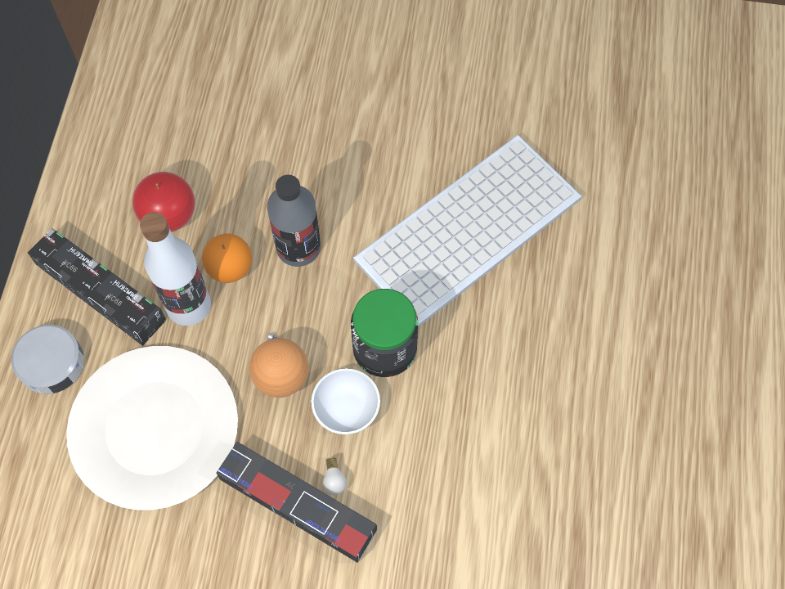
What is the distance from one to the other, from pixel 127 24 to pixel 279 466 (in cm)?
73.6

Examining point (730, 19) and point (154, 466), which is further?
point (730, 19)

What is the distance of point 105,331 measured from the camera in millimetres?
1402

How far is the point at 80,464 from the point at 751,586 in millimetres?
825

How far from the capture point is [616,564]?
4.205 ft

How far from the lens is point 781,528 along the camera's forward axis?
1300 mm

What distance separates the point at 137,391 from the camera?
1.365 meters

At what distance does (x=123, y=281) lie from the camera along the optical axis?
4.556 feet

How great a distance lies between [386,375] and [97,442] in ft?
1.215

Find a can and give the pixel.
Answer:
(47, 359)

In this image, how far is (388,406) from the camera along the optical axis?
1.362m

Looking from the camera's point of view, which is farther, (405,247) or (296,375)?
(405,247)

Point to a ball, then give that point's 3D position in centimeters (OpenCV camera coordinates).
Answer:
[279, 367], at (-13.8, 8.9, 130.6)

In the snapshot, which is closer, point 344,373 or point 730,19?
point 344,373

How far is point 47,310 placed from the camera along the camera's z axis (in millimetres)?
1415

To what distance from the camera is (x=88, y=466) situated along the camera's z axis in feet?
4.320

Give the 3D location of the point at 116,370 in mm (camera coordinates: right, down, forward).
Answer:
(-353, 98, 1368)

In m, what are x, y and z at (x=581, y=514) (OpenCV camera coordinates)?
(0.231, 0.269, 1.306)

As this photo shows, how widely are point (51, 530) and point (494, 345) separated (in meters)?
0.598
